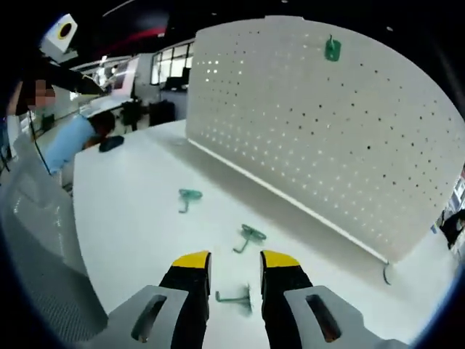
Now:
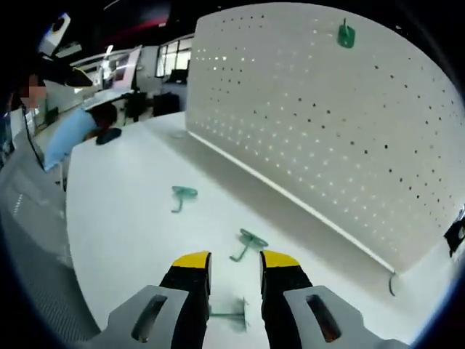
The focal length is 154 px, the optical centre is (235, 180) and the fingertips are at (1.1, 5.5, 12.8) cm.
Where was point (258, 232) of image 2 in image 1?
[257, 226]
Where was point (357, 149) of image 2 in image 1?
[344, 151]
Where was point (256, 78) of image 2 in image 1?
[252, 89]
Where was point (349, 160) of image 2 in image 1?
[336, 161]
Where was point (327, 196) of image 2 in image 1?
[318, 194]
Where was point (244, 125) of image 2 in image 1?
[241, 133]
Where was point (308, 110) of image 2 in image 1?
[299, 119]
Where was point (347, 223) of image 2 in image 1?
[338, 218]
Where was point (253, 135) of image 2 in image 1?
[249, 142]
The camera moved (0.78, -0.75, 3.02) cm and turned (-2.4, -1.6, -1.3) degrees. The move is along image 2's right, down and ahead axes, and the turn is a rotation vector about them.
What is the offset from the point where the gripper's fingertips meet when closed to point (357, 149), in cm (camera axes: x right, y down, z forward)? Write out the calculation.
Match in image 1: (344, 151)
Lens distortion: too large to triangulate
Estimated depth ≈ 17.0 cm
Right of the camera ≈ 17.9 cm
Down from the camera ≈ -4.5 cm
Offset = (right, down, depth) - fingertips = (17.9, -4.5, 17.0) - (1.1, 5.5, 12.8) = (16.8, -10.0, 4.2) cm
Between the fingers? no
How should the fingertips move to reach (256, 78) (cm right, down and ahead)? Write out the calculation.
Match in image 1: (252, 89)
Lens distortion: too large to triangulate
Estimated depth ≈ 23.4 cm
Right of the camera ≈ 3.9 cm
Down from the camera ≈ -18.6 cm
Offset = (right, down, depth) - fingertips = (3.9, -18.6, 23.4) - (1.1, 5.5, 12.8) = (2.8, -24.1, 10.6) cm
Between the fingers? no
